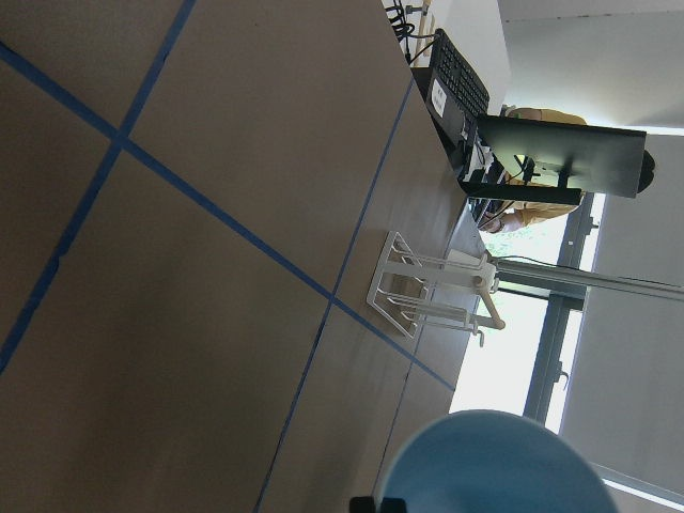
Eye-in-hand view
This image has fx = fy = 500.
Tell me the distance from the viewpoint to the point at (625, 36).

209.9 cm

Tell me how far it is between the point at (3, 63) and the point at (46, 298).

16.2 cm

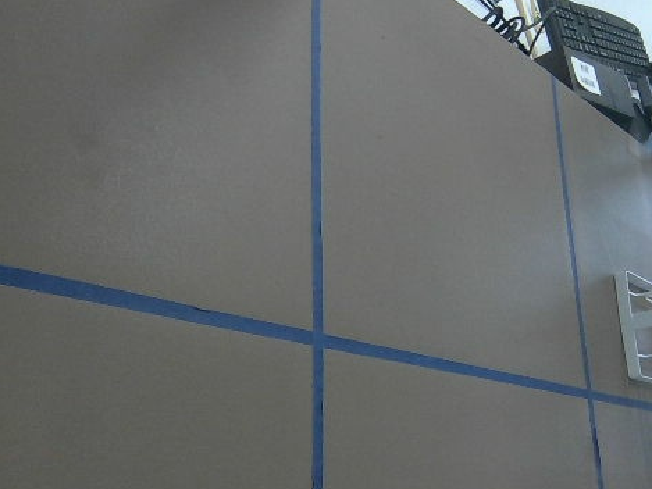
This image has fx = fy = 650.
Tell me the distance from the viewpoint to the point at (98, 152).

36.5 cm

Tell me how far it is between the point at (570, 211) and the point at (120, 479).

62.3 cm

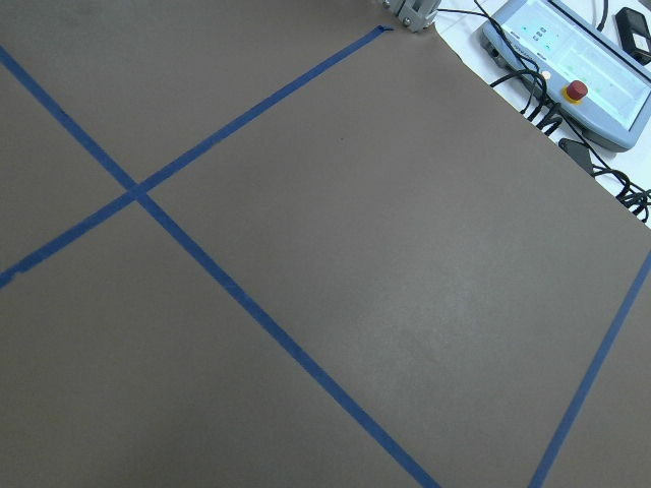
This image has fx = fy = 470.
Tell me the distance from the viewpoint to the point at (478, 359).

40.8 cm

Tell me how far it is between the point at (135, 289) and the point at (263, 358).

10.8 cm

